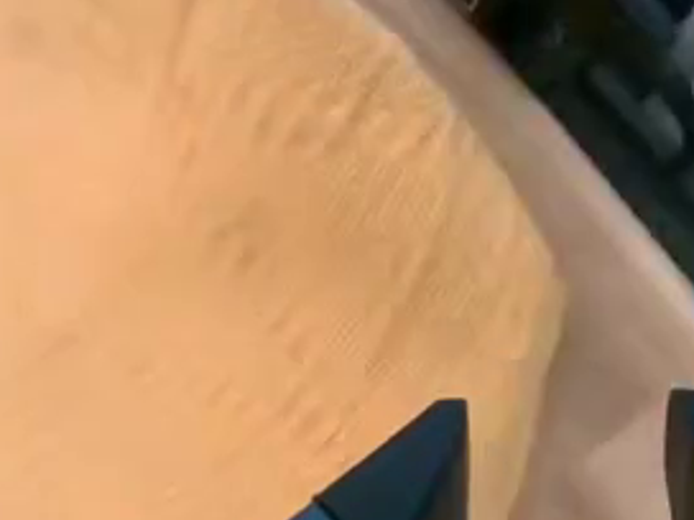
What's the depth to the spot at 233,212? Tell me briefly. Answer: The camera sees the spot at 233,212 at a depth of 7.8 inches.
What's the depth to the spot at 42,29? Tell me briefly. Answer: The camera sees the spot at 42,29 at a depth of 8.6 inches.
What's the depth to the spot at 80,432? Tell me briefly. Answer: The camera sees the spot at 80,432 at a depth of 7.8 inches.
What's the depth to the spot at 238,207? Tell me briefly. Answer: The camera sees the spot at 238,207 at a depth of 7.8 inches.
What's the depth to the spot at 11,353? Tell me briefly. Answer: The camera sees the spot at 11,353 at a depth of 8.1 inches.
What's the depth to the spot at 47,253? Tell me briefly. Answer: The camera sees the spot at 47,253 at a depth of 8.3 inches.
